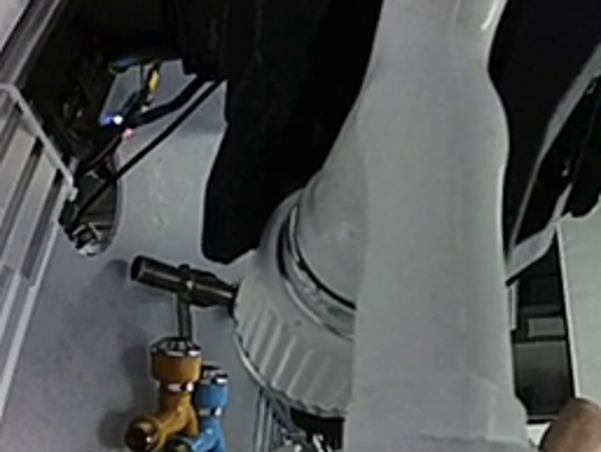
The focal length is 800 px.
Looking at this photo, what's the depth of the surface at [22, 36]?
47.5 cm
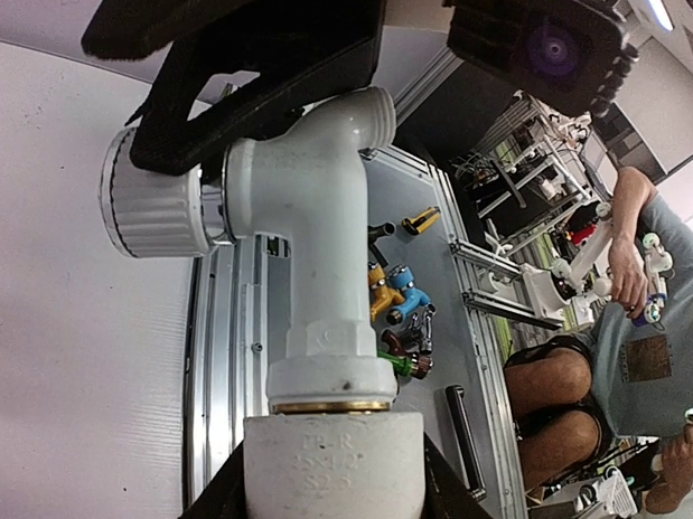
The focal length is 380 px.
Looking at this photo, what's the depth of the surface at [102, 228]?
39.7 cm
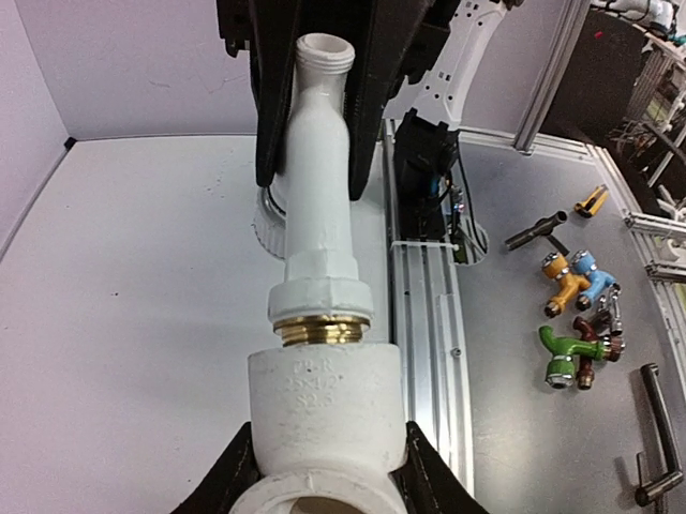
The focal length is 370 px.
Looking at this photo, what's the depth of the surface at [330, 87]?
10.8 cm
